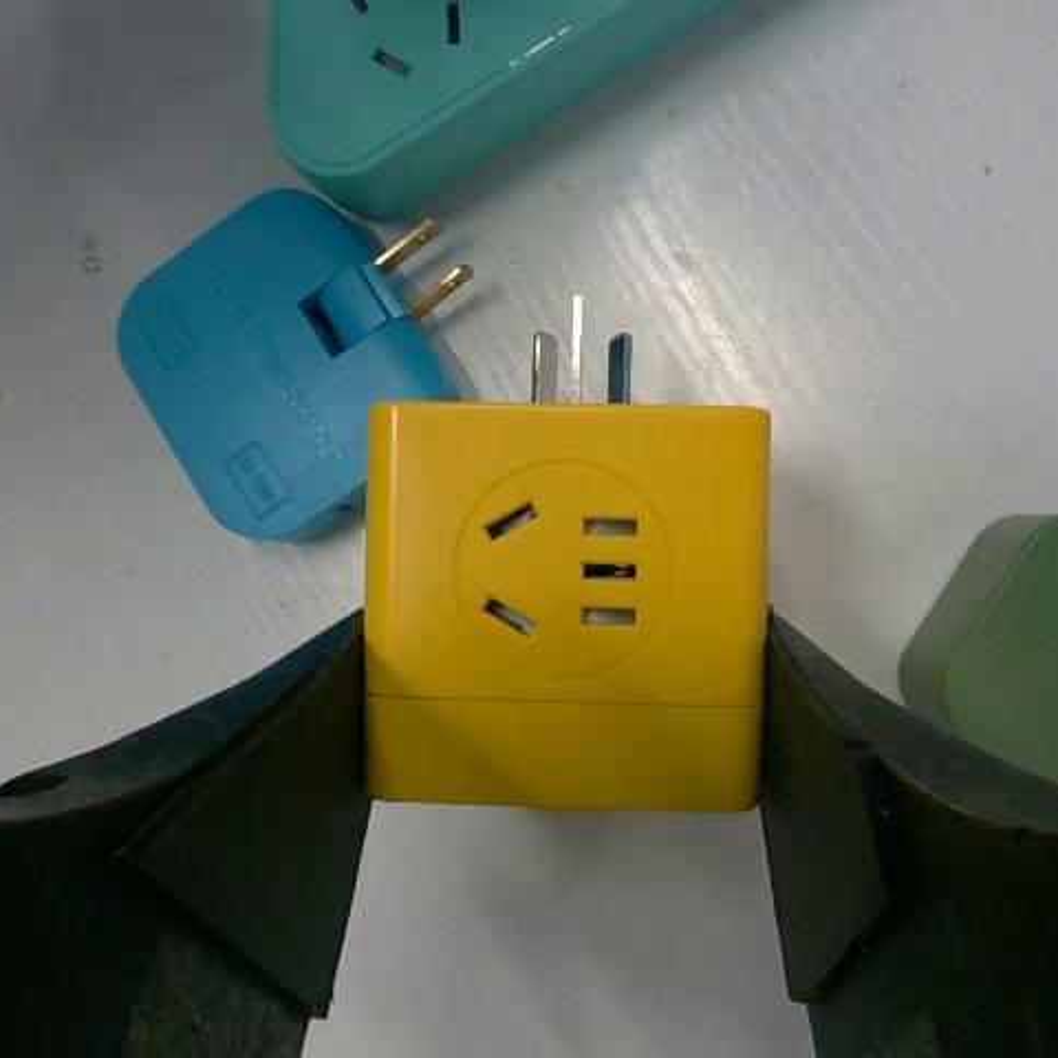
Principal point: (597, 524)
Find the teal power strip in the camera frame (x right, y down, z forward) and report its coordinates in cm. -3.8, -8.1, 16.2
Report the vector from the camera to the blue plug as three numbers in cm, with axes x right, y down, z forward. -6.9, -3.8, 17.9
